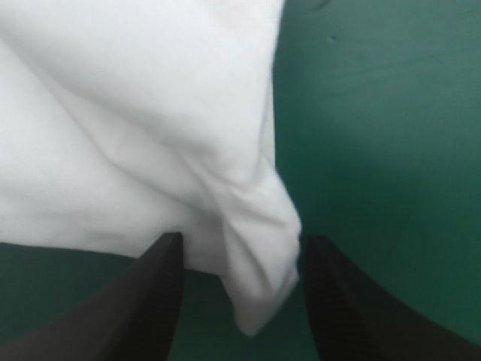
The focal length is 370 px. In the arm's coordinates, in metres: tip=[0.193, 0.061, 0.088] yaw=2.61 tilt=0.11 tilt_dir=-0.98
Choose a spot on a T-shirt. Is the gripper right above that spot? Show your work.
T-shirt: at (259, 286)
Going straight down, the gripper lands at: (243, 260)
Error right in the image ≈ 0.005 m
Error up in the image ≈ -0.001 m
Image right, in the arm's axes = (cos(yaw), sin(yaw)) = (cos(2.61), sin(2.61)) = (-0.862, 0.507)
Image up, in the arm's axes = (-sin(yaw), cos(yaw)) = (-0.507, -0.862)
Move = error right × image right + error up × image up = 0.005 × (-0.862, 0.507) + (-0.001) × (-0.507, -0.862) = (-0.004, 0.003) m
Target = tip + move = (0.193, 0.061) + (-0.004, 0.003) = (0.189, 0.064) m
Distance to move = √((-0.004)² + 0.003²) = 0.005 m
Lined up (within 0.02 m)? 0.005 < 0.02, so yes
